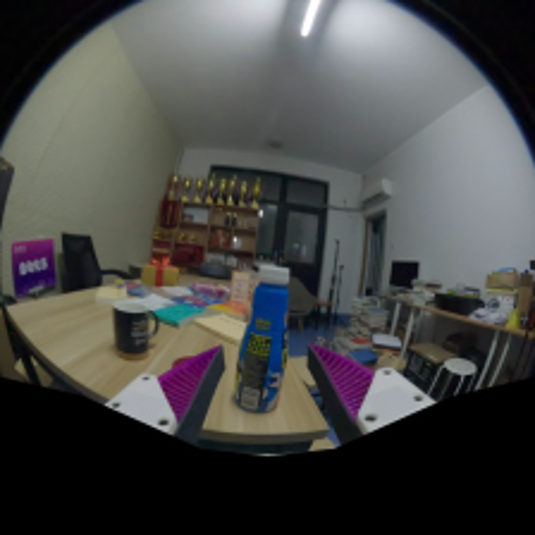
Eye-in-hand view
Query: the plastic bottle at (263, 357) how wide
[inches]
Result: Roughly 1.7 in.
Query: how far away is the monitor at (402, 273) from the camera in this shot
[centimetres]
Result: Close to 242.3 cm.
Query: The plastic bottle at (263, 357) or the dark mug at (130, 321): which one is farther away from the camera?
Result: The dark mug is deeper.
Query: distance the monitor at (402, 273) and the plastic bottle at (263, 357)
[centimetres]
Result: Close to 287.0 cm.
